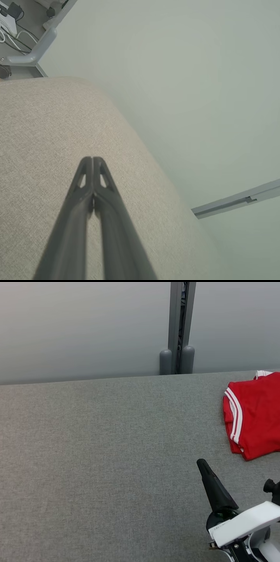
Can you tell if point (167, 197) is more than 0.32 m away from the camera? yep
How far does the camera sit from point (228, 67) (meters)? 0.705
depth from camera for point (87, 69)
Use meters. 0.797
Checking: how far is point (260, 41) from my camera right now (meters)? 0.666
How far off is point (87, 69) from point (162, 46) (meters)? 0.312
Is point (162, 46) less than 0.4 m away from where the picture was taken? nope
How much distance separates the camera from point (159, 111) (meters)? 0.794
